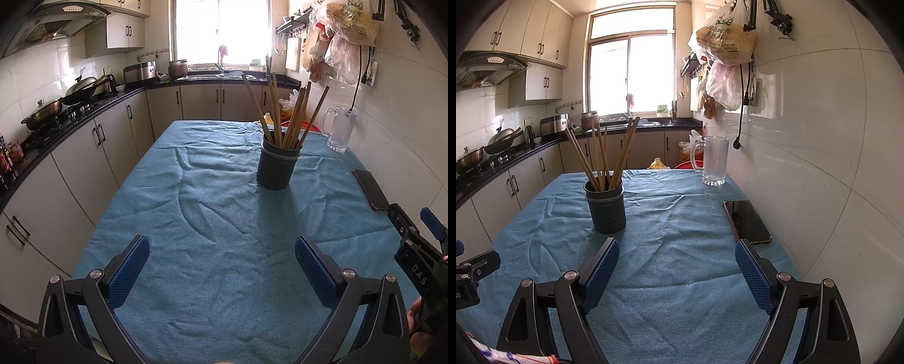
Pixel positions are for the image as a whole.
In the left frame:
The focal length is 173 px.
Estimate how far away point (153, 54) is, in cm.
151.3
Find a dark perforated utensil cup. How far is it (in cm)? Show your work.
Position in the image: (275, 168)
Edge pixels: (259, 159), (293, 171)
Size in the image = sqrt((293 - 259)**2 + (171 - 159)**2) = 36 px
True size ~ 7.3 cm
Depth = focal length * true size / size in the image = 173 * 7.3 / 36 = 35.1 cm
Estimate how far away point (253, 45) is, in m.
1.484
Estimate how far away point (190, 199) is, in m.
0.333
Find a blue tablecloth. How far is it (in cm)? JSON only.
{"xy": [213, 224], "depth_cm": 29.0}
